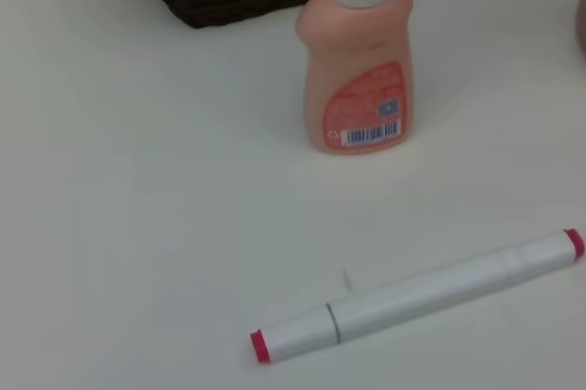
Can I get the width of the marker located at (418, 296)? Roughly 1.7 centimeters.
What is the longest dimension of the marker located at (418, 296)? Roughly 15.6 centimeters.
What is the distance between the camera and the worktop located at (2, 233)? Roughly 43.9 centimeters.
What's the z-distance of the marker located at (418, 296) from the camera? Roughly 38.3 centimeters.
